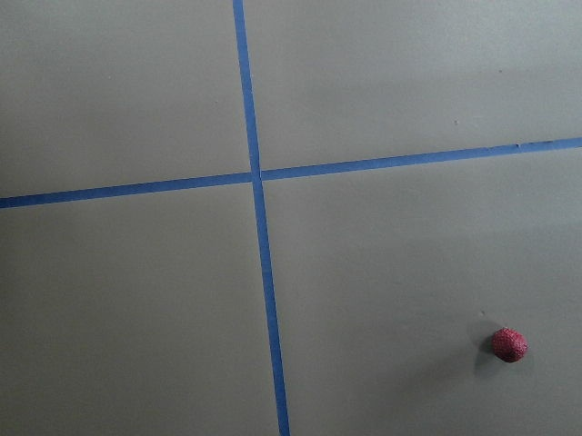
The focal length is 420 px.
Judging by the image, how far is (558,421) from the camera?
41.1cm

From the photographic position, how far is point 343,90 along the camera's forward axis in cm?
42.3

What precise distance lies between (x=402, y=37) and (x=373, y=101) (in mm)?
73

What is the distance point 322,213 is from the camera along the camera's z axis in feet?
1.36

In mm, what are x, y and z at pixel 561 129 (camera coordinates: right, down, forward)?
(274, -93, 428)

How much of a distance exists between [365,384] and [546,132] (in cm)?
31.2

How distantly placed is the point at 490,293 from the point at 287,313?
200 mm

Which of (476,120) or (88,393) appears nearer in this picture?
(88,393)

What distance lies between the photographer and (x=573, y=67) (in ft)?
1.42

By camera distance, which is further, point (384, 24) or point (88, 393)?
point (384, 24)

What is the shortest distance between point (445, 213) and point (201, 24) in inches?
12.06

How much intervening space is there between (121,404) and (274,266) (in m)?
0.19

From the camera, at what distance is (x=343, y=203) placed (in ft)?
1.37

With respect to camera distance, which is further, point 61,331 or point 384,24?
point 384,24

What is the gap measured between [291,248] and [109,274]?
17.6cm

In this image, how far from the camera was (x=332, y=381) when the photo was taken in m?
0.41

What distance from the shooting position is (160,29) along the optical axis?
42.0 centimetres

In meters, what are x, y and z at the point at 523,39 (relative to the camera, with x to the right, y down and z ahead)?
(0.238, -0.186, 0.432)

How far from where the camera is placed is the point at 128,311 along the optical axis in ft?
1.32

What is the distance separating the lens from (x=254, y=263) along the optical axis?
41.0cm

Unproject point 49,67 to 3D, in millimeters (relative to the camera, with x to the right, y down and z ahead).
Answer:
(-237, -150, 414)
